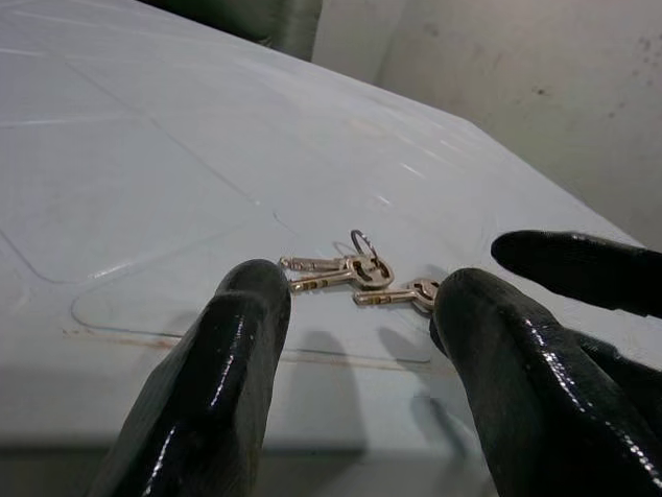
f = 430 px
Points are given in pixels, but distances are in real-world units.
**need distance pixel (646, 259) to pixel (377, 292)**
My estimate is 10.7 cm.

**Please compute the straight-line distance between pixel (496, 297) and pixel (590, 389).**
Roughly 2.6 cm in a straight line.

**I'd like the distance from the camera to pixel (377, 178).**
Approximately 34.5 cm.

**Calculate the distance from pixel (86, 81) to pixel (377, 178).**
They're about 21.9 cm apart.

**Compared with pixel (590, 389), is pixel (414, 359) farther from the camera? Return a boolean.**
true

